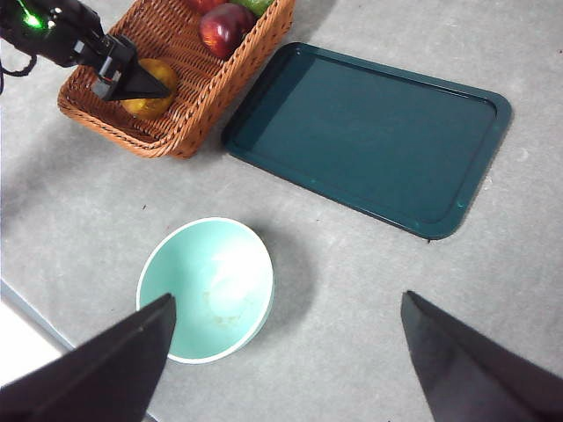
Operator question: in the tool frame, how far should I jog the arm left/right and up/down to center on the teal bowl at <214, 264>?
Left by 7.4 centimeters, down by 12.0 centimeters.
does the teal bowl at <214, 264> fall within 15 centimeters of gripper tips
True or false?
False.
